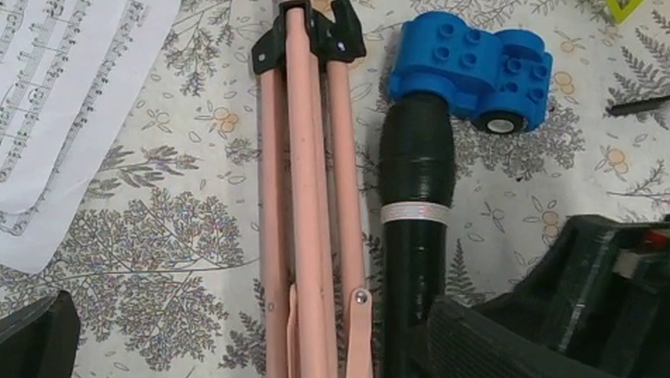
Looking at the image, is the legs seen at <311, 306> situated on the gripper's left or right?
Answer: right
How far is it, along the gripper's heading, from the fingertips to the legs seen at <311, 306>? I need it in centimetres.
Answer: 8.5 centimetres
